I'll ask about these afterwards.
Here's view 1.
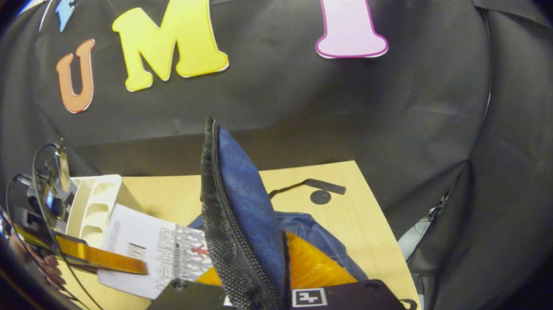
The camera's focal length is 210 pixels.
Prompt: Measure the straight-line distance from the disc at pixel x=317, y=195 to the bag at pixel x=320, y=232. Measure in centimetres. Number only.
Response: 19.4

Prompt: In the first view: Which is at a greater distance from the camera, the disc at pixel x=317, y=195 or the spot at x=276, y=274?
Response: disc at pixel x=317, y=195

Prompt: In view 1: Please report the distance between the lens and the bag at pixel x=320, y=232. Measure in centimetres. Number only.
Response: 37.7

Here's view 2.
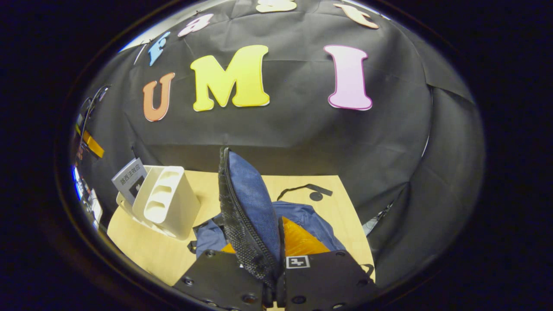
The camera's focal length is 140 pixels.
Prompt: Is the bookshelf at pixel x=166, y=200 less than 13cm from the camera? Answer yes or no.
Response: No.

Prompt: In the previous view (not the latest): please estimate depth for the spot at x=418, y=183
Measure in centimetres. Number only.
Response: 68.3

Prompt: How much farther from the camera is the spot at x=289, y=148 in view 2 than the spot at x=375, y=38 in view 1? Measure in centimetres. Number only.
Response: 18.3

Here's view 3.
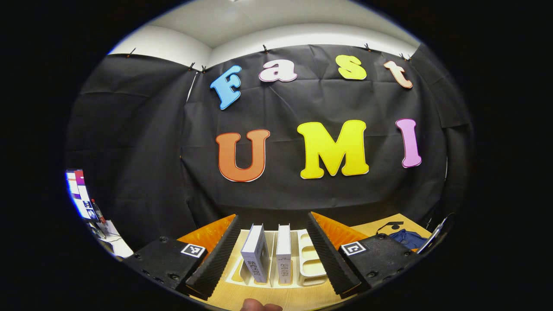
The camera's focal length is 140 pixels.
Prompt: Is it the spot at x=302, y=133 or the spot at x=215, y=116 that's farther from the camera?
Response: spot at x=215, y=116

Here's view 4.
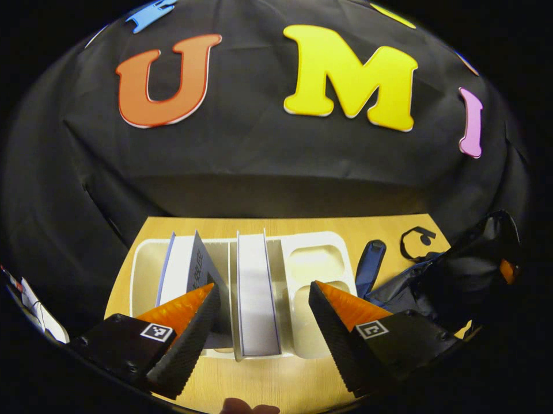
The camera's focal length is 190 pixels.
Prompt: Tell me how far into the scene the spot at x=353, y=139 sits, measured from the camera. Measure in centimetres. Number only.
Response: 37.7

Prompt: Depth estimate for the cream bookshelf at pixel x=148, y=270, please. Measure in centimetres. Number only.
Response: 21.3

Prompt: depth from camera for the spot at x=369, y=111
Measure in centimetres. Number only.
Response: 31.9

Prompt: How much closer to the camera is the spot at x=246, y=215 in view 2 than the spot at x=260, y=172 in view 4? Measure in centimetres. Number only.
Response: 35.2

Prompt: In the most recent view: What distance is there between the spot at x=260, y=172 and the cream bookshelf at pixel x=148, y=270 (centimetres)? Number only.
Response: 34.0

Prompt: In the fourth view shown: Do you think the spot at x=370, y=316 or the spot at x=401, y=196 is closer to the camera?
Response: spot at x=370, y=316

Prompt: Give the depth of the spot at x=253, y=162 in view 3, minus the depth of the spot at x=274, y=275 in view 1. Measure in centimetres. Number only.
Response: 56.0

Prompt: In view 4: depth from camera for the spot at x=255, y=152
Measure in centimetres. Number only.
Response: 39.5

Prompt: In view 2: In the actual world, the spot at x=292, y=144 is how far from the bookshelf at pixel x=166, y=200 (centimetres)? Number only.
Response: 51.9

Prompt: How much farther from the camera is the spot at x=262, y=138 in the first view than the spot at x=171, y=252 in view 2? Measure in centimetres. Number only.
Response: 31.6

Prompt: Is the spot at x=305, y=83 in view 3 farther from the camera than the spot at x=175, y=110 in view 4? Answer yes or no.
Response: Yes.

